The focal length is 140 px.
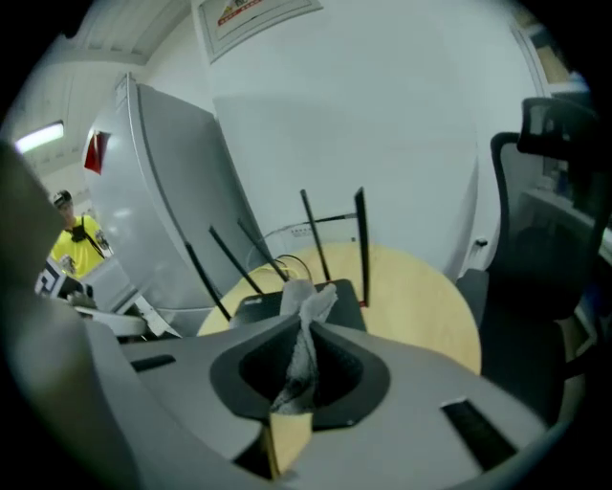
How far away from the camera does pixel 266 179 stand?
509 millimetres

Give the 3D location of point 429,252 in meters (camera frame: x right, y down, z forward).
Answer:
(0.530, 0.037, 0.503)

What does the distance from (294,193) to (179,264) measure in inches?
17.62

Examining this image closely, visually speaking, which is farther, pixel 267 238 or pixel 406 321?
pixel 267 238

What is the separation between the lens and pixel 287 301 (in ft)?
0.407

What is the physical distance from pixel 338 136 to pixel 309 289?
47.6 cm

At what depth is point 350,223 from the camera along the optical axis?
488 millimetres

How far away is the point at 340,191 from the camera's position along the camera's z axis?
477 millimetres

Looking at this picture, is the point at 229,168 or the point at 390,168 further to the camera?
the point at 229,168

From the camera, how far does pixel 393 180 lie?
0.419 metres

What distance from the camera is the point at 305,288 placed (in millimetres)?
129

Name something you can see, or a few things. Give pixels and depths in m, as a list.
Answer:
- grey cloth (311, 304): 0.113 m
- router (255, 307): 0.276 m

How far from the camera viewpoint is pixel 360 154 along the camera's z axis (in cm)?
40.6

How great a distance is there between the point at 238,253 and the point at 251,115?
58.8 centimetres

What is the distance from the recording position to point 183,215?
1.207 ft

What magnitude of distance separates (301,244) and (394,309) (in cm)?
42.3

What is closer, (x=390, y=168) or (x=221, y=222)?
(x=390, y=168)

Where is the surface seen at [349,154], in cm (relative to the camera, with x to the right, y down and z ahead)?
(14.3, -28.7, 41.3)
